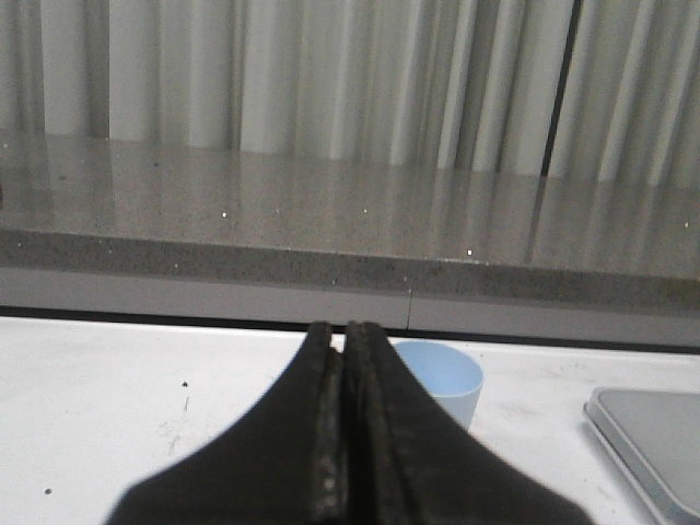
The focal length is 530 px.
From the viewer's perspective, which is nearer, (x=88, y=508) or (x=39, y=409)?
(x=88, y=508)

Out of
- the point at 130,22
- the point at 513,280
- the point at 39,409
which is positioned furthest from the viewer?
the point at 130,22

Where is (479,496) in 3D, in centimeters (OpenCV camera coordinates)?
(1.4, 2.9, 6.1)

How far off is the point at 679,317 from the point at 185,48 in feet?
3.137

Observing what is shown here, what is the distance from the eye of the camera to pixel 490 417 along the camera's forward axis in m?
0.478

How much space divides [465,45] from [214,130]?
1.797 ft

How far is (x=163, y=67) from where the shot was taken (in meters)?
1.093

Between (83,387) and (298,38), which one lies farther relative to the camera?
(298,38)

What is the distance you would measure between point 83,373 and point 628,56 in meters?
1.150

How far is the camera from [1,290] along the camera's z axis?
572 millimetres

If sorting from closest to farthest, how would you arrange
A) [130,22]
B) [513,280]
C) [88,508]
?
[88,508], [513,280], [130,22]

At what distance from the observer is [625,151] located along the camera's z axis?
4.014ft

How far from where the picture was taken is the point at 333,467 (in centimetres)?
7.3

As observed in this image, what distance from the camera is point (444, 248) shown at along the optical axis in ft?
2.041

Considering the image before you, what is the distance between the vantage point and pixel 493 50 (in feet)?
3.686

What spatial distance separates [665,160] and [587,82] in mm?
262

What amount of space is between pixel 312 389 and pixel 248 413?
12mm

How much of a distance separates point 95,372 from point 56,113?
2.560 ft

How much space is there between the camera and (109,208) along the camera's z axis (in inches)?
25.52

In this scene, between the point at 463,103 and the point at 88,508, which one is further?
the point at 463,103

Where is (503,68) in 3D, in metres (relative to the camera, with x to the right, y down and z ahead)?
(0.322, -0.358, 1.137)

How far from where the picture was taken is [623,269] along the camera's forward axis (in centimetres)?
60.7

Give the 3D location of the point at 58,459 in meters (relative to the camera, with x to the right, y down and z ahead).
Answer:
(-0.205, 0.156, 0.380)
